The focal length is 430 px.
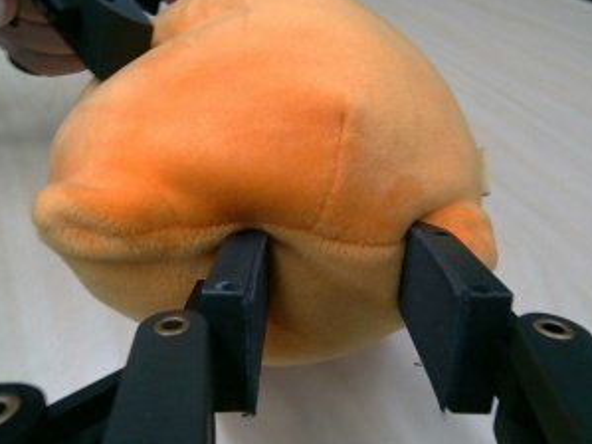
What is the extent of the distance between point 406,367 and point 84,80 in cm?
32.1

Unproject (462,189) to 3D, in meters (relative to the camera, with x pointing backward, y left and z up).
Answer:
(-0.118, -0.046, 0.009)

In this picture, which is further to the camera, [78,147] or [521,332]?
[78,147]

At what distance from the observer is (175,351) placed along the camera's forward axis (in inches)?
2.42

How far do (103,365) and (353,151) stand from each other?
14.7 cm

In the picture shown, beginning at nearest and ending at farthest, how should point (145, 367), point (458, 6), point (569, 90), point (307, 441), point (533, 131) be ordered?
point (145, 367) → point (307, 441) → point (533, 131) → point (569, 90) → point (458, 6)

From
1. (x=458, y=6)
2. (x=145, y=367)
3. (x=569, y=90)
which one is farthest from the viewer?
(x=458, y=6)

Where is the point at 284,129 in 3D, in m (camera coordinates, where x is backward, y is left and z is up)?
(-0.103, 0.003, 0.022)

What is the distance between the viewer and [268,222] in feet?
0.31

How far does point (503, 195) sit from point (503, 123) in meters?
0.08

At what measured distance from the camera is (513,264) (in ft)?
0.72

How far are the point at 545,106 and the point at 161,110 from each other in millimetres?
313

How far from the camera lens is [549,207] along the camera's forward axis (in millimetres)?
247

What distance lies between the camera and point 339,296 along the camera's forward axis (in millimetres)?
99

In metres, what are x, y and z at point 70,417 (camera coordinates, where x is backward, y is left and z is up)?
(-0.061, 0.032, -0.028)

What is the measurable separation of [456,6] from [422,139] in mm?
426

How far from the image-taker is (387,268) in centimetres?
9.8

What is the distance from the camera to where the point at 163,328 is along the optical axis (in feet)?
0.23

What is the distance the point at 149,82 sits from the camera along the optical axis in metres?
0.11

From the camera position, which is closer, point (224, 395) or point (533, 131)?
point (224, 395)

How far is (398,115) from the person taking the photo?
0.11 m

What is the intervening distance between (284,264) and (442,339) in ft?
0.12

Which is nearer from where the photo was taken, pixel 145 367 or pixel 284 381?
pixel 145 367
